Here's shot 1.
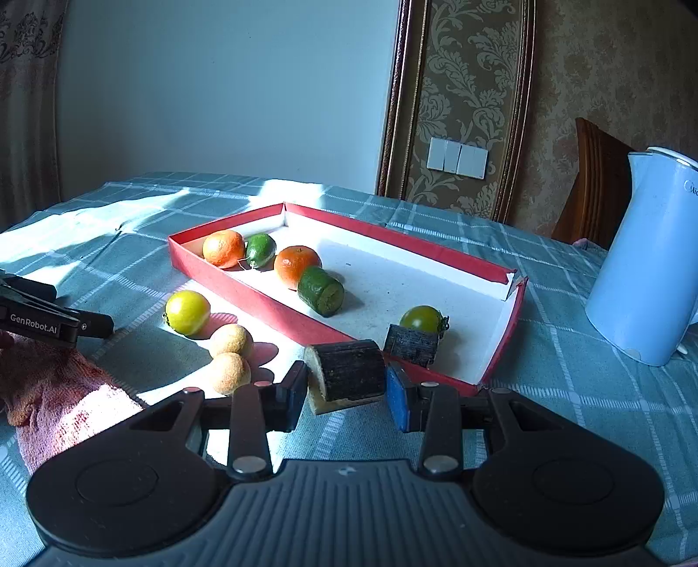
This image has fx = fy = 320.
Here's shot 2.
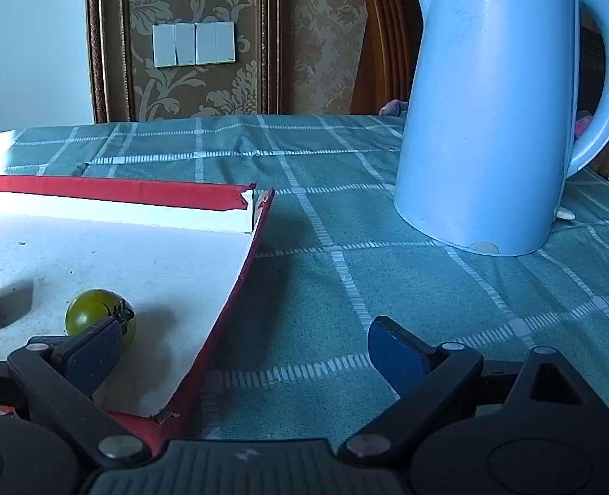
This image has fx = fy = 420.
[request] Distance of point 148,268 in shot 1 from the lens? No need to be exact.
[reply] 31 cm
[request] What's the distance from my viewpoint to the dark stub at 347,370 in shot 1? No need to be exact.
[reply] 13 cm
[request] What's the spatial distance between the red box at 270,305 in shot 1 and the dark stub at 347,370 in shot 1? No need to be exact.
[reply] 12 cm
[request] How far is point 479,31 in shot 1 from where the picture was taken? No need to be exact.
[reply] 64 cm
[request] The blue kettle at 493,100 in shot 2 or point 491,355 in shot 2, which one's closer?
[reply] Point 491,355 in shot 2
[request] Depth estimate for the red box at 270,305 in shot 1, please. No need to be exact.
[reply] 23 cm
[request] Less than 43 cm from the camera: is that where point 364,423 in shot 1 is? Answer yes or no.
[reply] Yes
